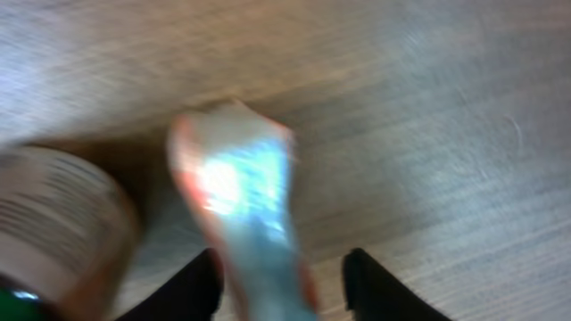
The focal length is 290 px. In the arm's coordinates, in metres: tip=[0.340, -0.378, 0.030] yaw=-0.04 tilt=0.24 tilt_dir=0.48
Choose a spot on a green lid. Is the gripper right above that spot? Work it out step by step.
Green lid: pixel (22, 306)
Going straight down, the gripper lands at: (280, 252)
Offset right in the image ≈ -0.065 m
Offset up in the image ≈ 0.007 m (measured parallel to the ground, though from here the point appears below the landing spot)
Image right, in the arm's axes = (cos(yaw), sin(yaw)) = (cos(-0.04), sin(-0.04)) = (0.999, -0.040)
Image up, in the arm's axes = (-sin(yaw), cos(yaw)) = (0.040, 0.999)
Move = offset right × image right + offset up × image up = -0.065 × (0.999, -0.040) + 0.007 × (0.040, 0.999) = (-0.065, 0.010) m
New position = tip + move = (0.340, -0.378) + (-0.065, 0.010) = (0.275, -0.368) m
Length of the move = √((-0.065)² + 0.010²) = 0.066 m
Lined up (within 0.02 m)? 0.066 ≥ 0.02, so no
